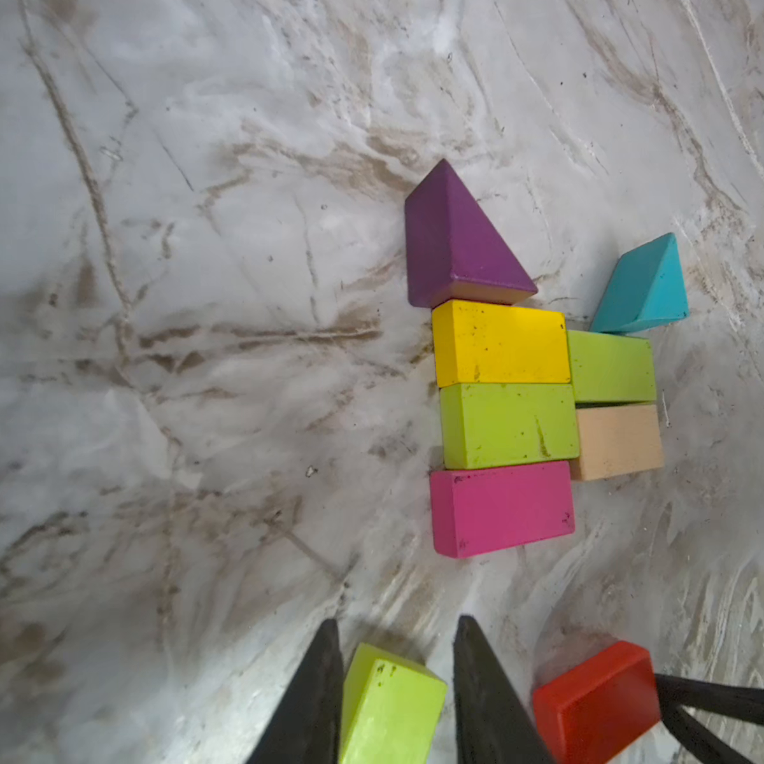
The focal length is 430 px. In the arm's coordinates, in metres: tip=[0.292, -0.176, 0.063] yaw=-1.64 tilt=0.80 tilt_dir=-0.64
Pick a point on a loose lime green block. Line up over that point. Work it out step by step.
Loose lime green block: at (389, 711)
Going straight down, the gripper lands at: (320, 589)
Offset right in the picture ≈ 0.018 m
Offset up in the picture ≈ -0.033 m
Picture right, in the arm's axes = (cos(yaw), sin(yaw)) = (cos(-1.64), sin(-1.64)) = (-0.069, -0.998)
Picture up, in the arm's axes = (-sin(yaw), cos(yaw)) = (0.998, -0.069)
Move = offset right × picture right + offset up × picture up = 0.018 × (-0.069, -0.998) + (-0.033) × (0.998, -0.069) = (-0.034, -0.016) m
Goal = tip + move = (0.292, -0.176) + (-0.034, -0.016) = (0.258, -0.192) m
Distance to move = √((-0.034)² + (-0.016)²) = 0.038 m
Lined up before moving (within 0.02 m)? 0.038 ≥ 0.02, so no
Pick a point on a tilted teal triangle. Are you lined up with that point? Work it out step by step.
Tilted teal triangle: at (644, 288)
Going straight down, the gripper lands at: (320, 589)
Offset right in the picture ≈ 0.144 m
Offset up in the picture ≈ 0.115 m
Picture right, in the arm's axes = (cos(yaw), sin(yaw)) = (cos(-1.64), sin(-1.64)) = (-0.069, -0.998)
Picture up, in the arm's axes = (-sin(yaw), cos(yaw)) = (0.998, -0.069)
Move = offset right × picture right + offset up × picture up = 0.144 × (-0.069, -0.998) + 0.115 × (0.998, -0.069) = (0.105, -0.152) m
Goal = tip + move = (0.292, -0.176) + (0.105, -0.152) = (0.397, -0.328) m
Distance to move = √(0.105² + (-0.152)²) = 0.185 m
Lined up (within 0.02 m)? 0.185 ≥ 0.02, so no
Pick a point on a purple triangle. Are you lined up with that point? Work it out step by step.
Purple triangle: at (453, 243)
Going straight down, the gripper lands at: (320, 589)
Offset right in the picture ≈ 0.032 m
Offset up in the picture ≈ 0.105 m
Picture right, in the arm's axes = (cos(yaw), sin(yaw)) = (cos(-1.64), sin(-1.64)) = (-0.069, -0.998)
Picture up, in the arm's axes = (-sin(yaw), cos(yaw)) = (0.998, -0.069)
Move = offset right × picture right + offset up × picture up = 0.032 × (-0.069, -0.998) + 0.105 × (0.998, -0.069) = (0.103, -0.039) m
Goal = tip + move = (0.292, -0.176) + (0.103, -0.039) = (0.395, -0.215) m
Distance to move = √(0.103² + (-0.039)²) = 0.110 m
Lined up (within 0.02 m)? 0.110 ≥ 0.02, so no
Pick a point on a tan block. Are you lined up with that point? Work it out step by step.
Tan block: at (619, 440)
Going straight down, the gripper lands at: (320, 589)
Offset right in the picture ≈ 0.134 m
Offset up in the picture ≈ 0.048 m
Picture right, in the arm's axes = (cos(yaw), sin(yaw)) = (cos(-1.64), sin(-1.64)) = (-0.069, -0.998)
Picture up, in the arm's axes = (-sin(yaw), cos(yaw)) = (0.998, -0.069)
Move = offset right × picture right + offset up × picture up = 0.134 × (-0.069, -0.998) + 0.048 × (0.998, -0.069) = (0.039, -0.137) m
Goal = tip + move = (0.292, -0.176) + (0.039, -0.137) = (0.331, -0.313) m
Distance to move = √(0.039² + (-0.137)²) = 0.142 m
Lined up (within 0.02 m)? 0.142 ≥ 0.02, so no
